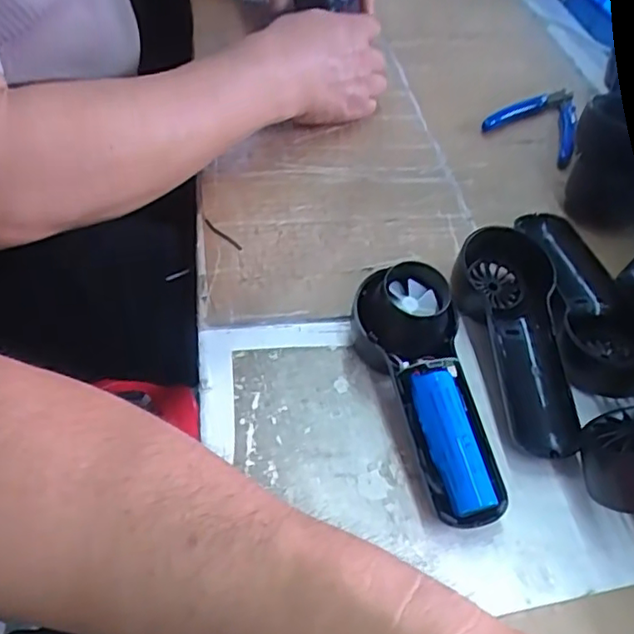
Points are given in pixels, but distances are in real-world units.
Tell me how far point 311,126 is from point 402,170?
0.082 m

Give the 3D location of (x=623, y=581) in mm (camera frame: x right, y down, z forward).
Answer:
(151, 130, 305)

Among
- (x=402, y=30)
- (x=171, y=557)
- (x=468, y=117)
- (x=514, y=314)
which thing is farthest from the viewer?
(x=402, y=30)

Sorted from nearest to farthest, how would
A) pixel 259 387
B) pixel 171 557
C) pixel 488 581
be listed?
pixel 171 557 → pixel 488 581 → pixel 259 387

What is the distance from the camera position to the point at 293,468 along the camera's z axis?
32.9 cm

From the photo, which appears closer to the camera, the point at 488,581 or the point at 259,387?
the point at 488,581

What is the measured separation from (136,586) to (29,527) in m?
0.045

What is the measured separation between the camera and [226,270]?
1.344 feet

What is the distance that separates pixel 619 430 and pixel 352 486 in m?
0.141

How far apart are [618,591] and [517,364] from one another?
0.129 m

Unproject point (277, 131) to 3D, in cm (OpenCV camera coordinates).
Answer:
(-3.3, -15.2, 51.1)

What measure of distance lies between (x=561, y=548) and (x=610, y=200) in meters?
0.264

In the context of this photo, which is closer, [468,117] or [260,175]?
[260,175]

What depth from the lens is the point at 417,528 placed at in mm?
314

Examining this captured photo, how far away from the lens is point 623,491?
305mm

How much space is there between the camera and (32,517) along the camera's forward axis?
230 mm

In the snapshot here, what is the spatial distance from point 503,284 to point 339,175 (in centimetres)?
16.0

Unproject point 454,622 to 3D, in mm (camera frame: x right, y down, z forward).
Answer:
(49, 109, 221)

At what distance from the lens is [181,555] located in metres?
0.232

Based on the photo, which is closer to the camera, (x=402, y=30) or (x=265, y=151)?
(x=265, y=151)

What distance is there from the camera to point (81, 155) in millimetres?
380

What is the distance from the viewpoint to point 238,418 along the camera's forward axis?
344 mm

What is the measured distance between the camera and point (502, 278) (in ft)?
1.377
